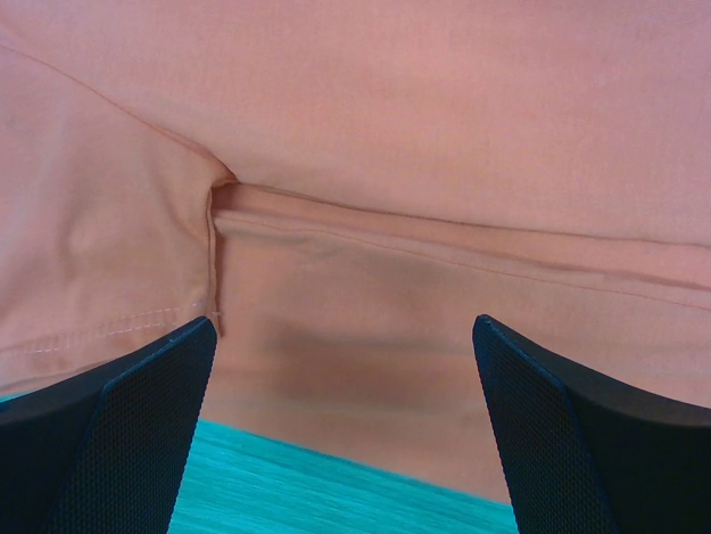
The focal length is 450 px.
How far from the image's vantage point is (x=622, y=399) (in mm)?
77

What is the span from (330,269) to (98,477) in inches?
4.60

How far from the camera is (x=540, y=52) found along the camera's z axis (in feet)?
0.558

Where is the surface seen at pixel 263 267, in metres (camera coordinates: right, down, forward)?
(-0.039, 0.000, 0.189)

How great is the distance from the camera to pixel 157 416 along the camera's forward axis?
0.108 m

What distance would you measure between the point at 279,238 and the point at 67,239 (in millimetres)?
93

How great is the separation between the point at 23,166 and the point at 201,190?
0.080m

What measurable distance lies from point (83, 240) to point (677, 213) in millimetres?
246

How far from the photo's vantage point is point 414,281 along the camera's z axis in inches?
7.30

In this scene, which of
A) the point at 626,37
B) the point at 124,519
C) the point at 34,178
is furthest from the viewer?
the point at 34,178

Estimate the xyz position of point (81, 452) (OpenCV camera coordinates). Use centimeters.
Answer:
(-4.9, 3.3, 7.9)

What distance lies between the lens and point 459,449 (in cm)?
19.4

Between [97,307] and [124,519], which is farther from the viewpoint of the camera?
[97,307]

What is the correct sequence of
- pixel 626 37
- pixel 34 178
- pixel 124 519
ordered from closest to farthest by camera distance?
pixel 124 519
pixel 626 37
pixel 34 178

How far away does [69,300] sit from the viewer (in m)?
0.197

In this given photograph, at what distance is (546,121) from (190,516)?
0.234 metres

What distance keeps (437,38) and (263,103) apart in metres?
0.073

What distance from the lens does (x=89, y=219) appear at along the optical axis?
19.1 cm

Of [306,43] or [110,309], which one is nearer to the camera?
[306,43]

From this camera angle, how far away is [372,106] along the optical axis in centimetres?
17.7

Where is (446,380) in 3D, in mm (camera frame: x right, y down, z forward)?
(39, 49, 190)

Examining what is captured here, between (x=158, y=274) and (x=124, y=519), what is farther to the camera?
(x=158, y=274)

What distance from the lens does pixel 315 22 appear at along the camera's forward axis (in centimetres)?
17.4
